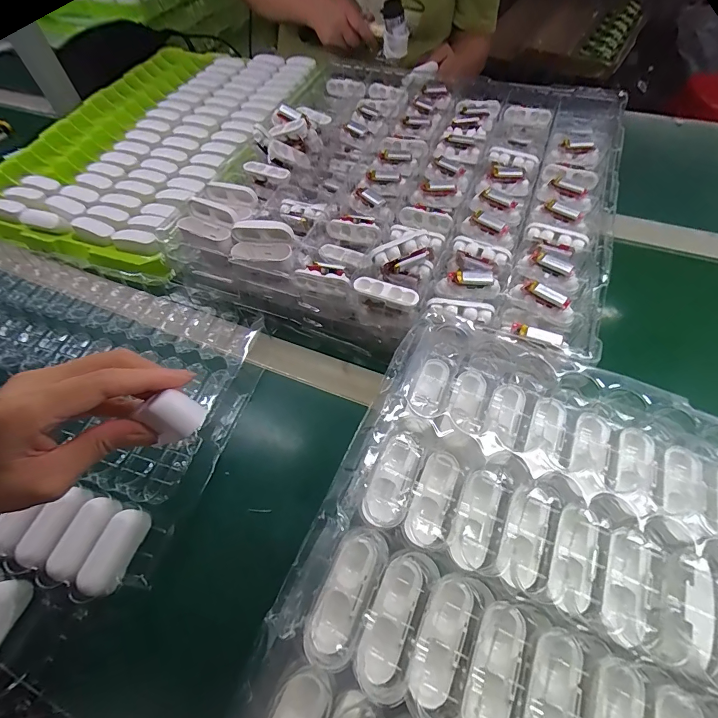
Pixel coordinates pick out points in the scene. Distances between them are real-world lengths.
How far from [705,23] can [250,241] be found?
212.6 cm

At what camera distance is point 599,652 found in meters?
0.214

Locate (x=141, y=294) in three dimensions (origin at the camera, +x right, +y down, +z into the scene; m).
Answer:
(-0.275, -0.081, 0.484)

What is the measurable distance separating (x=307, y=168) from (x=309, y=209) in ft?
0.304

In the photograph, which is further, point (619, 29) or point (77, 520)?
point (619, 29)

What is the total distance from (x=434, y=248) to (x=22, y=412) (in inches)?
14.48

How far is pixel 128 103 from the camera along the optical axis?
773 millimetres

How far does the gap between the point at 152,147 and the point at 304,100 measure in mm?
256

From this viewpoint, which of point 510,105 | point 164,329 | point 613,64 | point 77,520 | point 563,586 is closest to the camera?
point 563,586

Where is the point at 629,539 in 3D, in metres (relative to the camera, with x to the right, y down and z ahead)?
(0.172, 0.115, 0.244)

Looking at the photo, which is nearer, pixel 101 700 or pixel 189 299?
pixel 101 700

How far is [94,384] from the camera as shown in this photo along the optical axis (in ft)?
0.674

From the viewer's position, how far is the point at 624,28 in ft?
4.106

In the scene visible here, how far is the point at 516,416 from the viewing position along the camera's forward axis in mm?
296

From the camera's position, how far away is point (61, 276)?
1.669ft

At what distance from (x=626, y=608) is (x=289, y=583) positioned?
0.654 ft

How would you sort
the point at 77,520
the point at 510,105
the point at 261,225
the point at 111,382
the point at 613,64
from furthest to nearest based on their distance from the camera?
the point at 613,64 > the point at 510,105 > the point at 261,225 > the point at 77,520 > the point at 111,382

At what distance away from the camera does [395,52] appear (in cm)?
67.4

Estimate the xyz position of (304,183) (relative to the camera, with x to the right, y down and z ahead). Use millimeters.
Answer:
(-74, -239, 523)

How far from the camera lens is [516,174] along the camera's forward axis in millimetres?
455

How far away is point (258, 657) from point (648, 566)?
0.237 m

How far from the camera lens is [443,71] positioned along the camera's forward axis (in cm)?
73.0

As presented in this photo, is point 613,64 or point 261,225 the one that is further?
point 613,64
